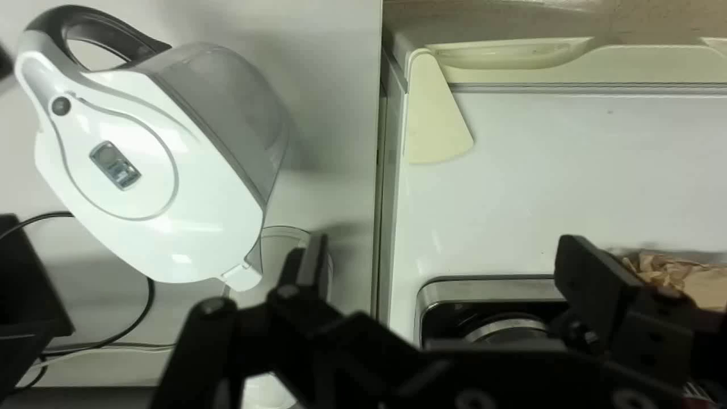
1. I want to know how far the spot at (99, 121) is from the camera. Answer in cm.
Approximately 31 centimeters.
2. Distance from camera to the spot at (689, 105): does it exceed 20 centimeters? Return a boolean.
true
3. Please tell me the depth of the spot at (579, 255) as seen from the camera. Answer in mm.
I'd estimate 145 millimeters.
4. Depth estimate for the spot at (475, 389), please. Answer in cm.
It's roughly 7 centimeters from the lens.
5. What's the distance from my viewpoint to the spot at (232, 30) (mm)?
I'd say 536 millimeters.
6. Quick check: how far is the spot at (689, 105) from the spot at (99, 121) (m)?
roughly 0.57 meters
